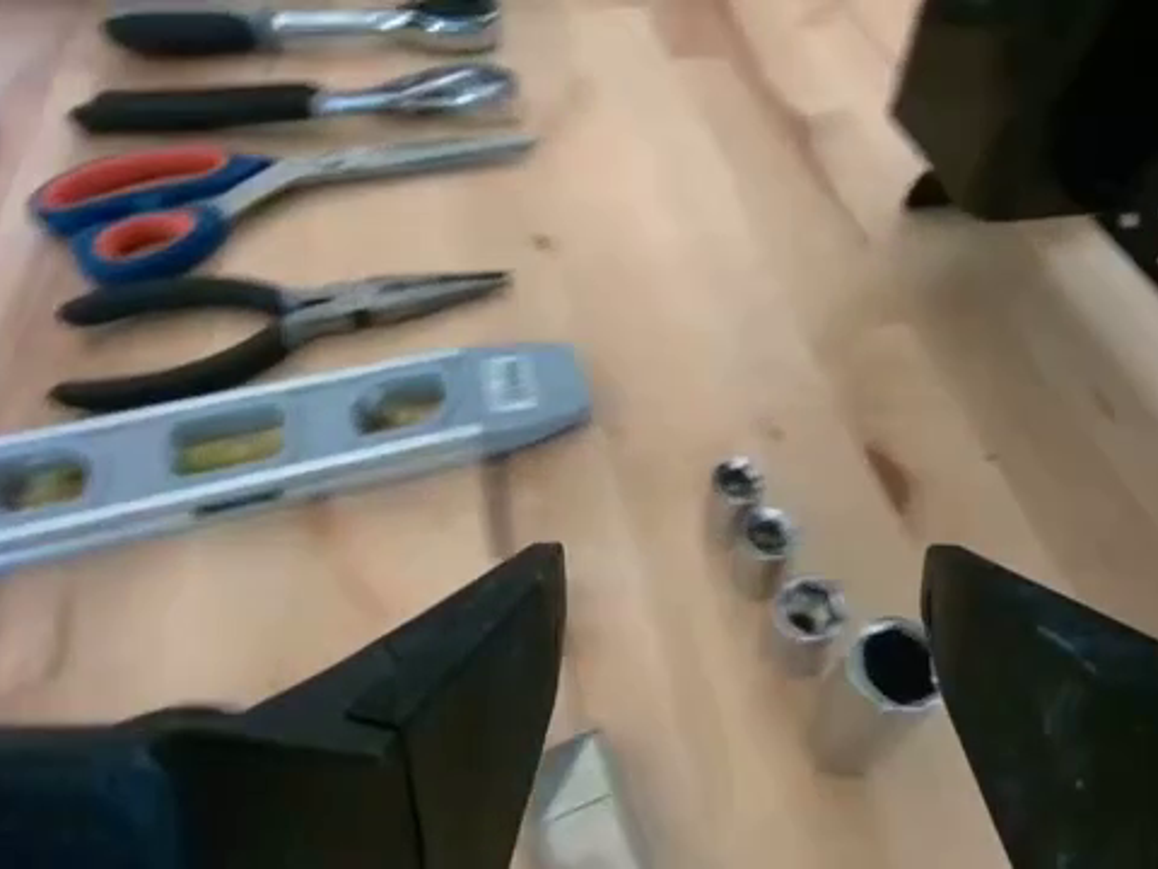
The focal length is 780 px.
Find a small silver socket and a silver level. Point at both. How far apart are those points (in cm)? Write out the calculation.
Small silver socket: pixel (806, 623), depth ≈ 21.2 cm
Silver level: pixel (34, 496), depth ≈ 22.9 cm
Difference in the image plane ≈ 22.9 cm
Depth difference = 22.9 - 21.2 = 1.7 cm
Total distance = √(difference in the image plane² + depth difference²) = √(22.9² + 1.7²) = 23.0 cm
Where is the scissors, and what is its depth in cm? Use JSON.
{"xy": [143, 206], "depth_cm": 31.6}
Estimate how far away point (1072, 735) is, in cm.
7.3
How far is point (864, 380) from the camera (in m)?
0.294
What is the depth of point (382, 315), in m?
0.291
